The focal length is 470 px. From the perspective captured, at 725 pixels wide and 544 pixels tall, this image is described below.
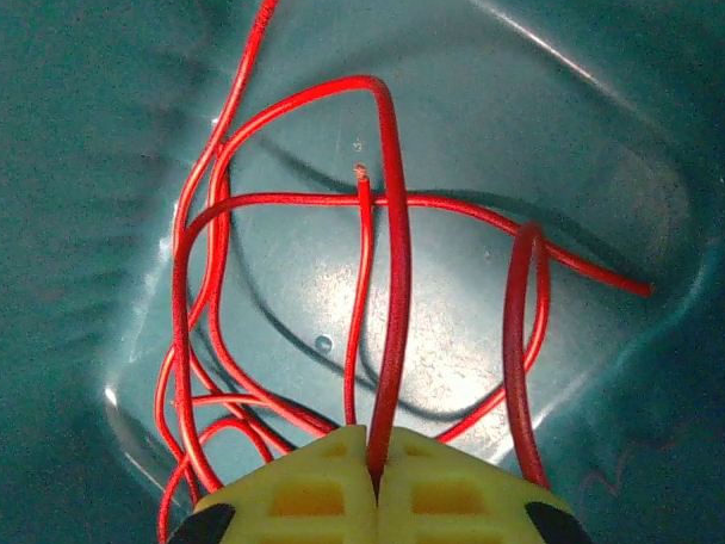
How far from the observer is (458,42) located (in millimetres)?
114

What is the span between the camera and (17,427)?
16.8cm

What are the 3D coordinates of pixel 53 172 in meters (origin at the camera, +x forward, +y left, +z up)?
(0.116, 0.076, 0.025)

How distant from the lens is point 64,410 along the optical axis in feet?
0.598

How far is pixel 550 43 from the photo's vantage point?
0.345 ft

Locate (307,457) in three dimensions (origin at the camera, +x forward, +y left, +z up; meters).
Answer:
(0.077, 0.009, -0.031)

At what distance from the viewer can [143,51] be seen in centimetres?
11.2

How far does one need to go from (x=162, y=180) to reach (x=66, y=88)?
4.5 cm

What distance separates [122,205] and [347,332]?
0.079m

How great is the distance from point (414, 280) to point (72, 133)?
0.095m

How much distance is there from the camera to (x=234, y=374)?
0.163m

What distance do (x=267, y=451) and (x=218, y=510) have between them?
0.114 m

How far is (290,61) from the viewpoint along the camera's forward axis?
0.429 feet

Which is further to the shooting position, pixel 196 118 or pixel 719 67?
pixel 196 118

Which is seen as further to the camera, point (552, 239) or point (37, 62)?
point (552, 239)

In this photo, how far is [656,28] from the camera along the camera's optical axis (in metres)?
0.084

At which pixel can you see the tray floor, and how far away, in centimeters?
[561, 167], 11.3 centimeters

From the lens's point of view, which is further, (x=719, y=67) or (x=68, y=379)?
(x=68, y=379)
